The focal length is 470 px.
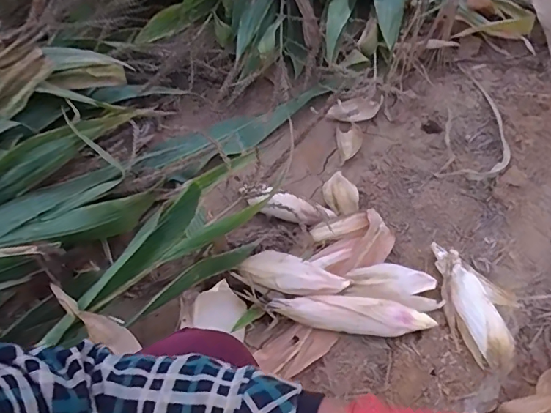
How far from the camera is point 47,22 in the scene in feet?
3.662

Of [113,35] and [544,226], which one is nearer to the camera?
[544,226]

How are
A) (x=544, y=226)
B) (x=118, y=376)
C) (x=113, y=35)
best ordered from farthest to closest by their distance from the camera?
1. (x=113, y=35)
2. (x=544, y=226)
3. (x=118, y=376)

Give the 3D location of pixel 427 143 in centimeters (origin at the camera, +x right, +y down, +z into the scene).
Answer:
(37.1, -15.3, 114.1)

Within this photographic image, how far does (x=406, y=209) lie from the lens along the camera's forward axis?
1005 mm

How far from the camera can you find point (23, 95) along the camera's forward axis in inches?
40.48

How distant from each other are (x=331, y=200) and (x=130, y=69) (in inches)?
22.91

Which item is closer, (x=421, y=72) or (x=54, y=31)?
(x=54, y=31)

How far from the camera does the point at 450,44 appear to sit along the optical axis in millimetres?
1358

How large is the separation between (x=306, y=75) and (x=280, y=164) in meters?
0.508

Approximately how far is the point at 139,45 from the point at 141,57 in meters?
0.041

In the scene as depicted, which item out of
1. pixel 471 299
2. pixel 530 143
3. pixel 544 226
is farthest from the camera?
pixel 530 143

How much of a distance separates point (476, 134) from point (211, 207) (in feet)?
2.352

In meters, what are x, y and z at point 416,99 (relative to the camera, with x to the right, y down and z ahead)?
(0.374, -0.283, 1.242)

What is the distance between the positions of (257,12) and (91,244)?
71.1 cm

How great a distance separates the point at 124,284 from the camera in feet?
2.548

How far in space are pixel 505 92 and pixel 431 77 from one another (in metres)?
0.200

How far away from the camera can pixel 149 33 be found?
1169mm

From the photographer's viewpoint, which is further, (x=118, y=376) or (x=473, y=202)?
(x=473, y=202)

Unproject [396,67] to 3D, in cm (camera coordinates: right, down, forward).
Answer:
(31.8, -36.6, 122.9)

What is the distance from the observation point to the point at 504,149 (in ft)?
3.528

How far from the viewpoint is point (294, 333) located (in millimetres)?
835

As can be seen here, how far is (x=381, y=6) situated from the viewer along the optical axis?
1.389 m
